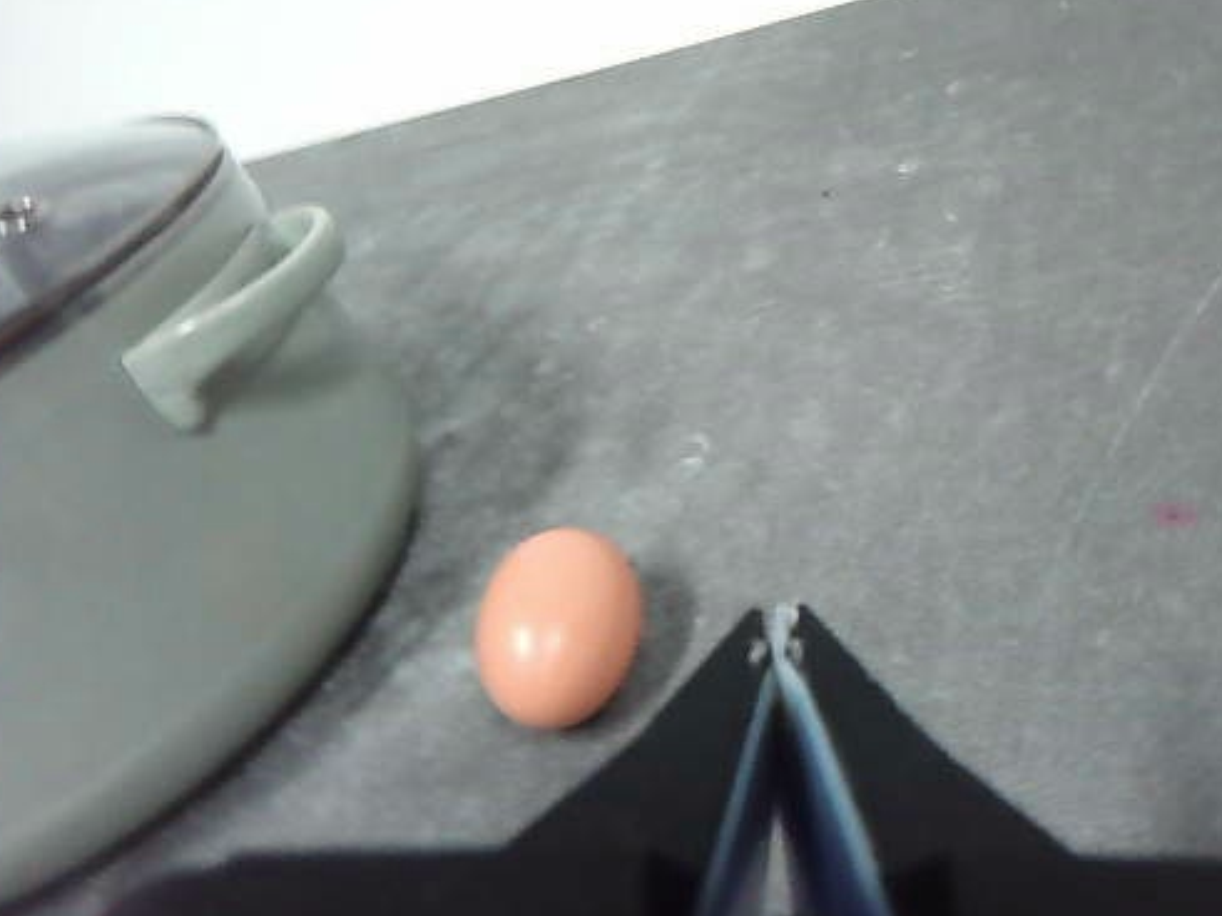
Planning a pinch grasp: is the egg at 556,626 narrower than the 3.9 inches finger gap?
Yes.

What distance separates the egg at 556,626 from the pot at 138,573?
4 inches.

